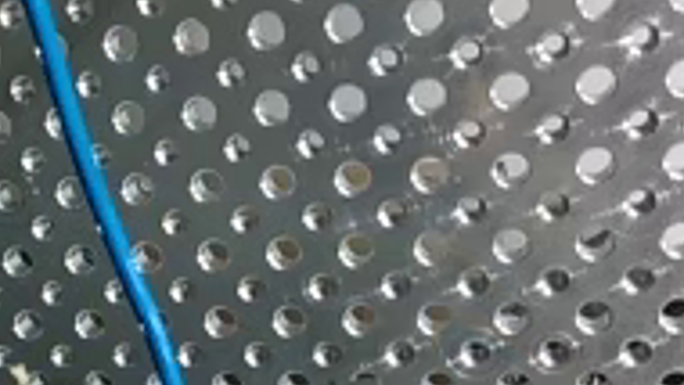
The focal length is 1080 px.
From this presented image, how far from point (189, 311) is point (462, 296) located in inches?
3.01

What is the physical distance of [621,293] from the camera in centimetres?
29.1

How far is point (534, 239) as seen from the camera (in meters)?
0.29

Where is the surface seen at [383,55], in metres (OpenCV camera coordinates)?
(0.010, -0.035, 0.287)

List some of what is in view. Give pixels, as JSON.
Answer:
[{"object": "blue cable", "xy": [91, 170]}]

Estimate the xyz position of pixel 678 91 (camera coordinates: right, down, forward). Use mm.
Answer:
(80, -23, 279)

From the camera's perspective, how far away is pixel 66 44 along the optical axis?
293 mm

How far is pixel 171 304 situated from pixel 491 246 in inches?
3.55

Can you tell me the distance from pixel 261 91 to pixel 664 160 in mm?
102

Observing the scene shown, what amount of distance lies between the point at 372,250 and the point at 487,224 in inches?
1.21

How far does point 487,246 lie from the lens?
0.959 ft

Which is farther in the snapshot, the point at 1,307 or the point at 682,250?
the point at 1,307

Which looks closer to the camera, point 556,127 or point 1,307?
point 556,127

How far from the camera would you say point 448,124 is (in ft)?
0.94

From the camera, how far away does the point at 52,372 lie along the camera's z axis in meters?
0.32

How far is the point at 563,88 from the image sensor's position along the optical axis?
0.923 ft

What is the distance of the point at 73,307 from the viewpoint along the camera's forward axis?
1.020ft
